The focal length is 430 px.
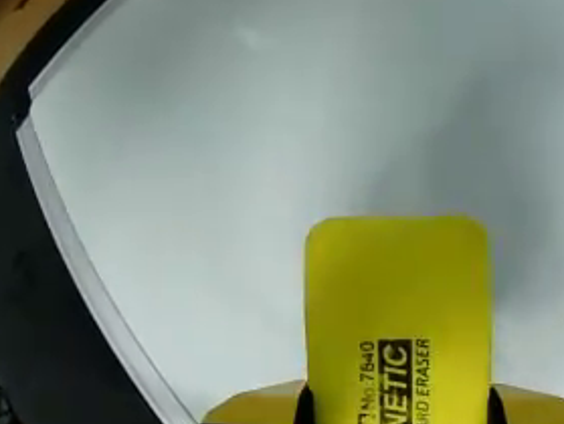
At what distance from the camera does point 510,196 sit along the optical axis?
15.7cm

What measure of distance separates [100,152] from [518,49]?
8.76 inches

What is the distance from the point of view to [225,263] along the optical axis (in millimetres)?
192

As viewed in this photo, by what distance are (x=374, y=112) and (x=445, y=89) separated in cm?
3.3

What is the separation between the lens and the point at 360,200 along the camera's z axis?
176 mm

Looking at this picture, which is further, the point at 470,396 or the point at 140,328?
the point at 140,328

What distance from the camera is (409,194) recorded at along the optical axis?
170 mm

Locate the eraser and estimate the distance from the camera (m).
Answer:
(395, 388), 0.088 m

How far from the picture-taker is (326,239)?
3.96 inches

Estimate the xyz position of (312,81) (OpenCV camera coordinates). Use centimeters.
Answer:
(1.2, -6.0, 19.1)

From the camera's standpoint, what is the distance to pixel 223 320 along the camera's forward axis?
18.9 cm

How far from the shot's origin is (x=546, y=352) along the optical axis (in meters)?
0.144

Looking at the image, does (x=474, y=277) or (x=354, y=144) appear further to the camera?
(x=354, y=144)

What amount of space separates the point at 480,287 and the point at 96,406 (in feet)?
0.732

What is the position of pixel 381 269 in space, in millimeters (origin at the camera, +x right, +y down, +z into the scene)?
(22, 13, 95)

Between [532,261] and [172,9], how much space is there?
0.231m

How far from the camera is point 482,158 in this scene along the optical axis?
0.162 metres

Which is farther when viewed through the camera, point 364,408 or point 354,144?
point 354,144
